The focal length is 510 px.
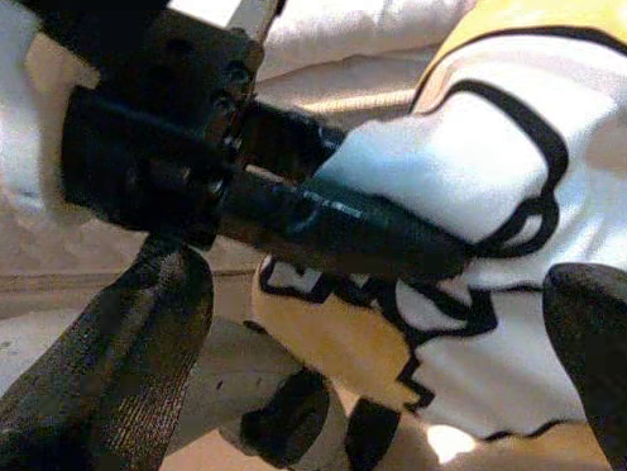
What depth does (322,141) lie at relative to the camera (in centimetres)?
16.5

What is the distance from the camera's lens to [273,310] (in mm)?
212

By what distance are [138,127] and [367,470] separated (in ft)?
2.132

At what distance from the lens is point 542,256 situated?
0.138 meters

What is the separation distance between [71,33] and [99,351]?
5.4cm

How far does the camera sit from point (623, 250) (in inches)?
5.66

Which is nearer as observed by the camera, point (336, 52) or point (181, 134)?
point (181, 134)

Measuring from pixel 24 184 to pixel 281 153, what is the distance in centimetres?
8.0

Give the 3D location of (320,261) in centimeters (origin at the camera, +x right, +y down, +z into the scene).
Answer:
(0.2, 0.7, 13.5)

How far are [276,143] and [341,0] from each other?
0.171 metres

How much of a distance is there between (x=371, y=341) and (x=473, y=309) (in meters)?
0.051

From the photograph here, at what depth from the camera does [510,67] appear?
0.132m

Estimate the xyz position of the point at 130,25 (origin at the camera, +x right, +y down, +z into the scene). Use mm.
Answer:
(-31, -35, 88)

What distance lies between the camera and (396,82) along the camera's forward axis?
0.327 meters

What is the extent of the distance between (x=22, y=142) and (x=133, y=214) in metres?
0.030

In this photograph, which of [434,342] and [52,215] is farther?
[434,342]

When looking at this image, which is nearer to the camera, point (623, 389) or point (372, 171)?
point (623, 389)

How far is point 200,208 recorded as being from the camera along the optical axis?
131 millimetres

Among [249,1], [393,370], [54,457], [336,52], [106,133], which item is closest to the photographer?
[54,457]

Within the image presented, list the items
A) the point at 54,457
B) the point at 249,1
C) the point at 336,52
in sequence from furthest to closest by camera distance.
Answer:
the point at 336,52 → the point at 249,1 → the point at 54,457

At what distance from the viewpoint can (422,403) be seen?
219 millimetres

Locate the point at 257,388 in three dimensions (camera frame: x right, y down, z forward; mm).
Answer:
(-37, 102, 349)

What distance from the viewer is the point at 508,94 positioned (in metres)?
0.127
